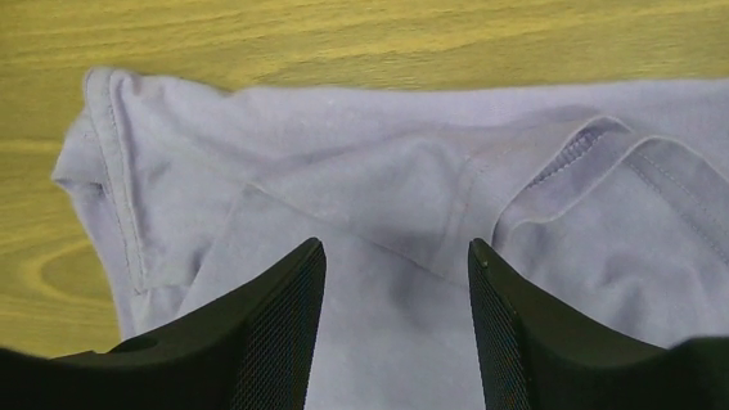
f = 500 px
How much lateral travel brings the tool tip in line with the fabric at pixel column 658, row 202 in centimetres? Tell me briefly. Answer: Probably 9.0 centimetres to the right.
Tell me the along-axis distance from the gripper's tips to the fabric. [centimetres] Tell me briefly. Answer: Roughly 2.3 centimetres ahead of the tips.
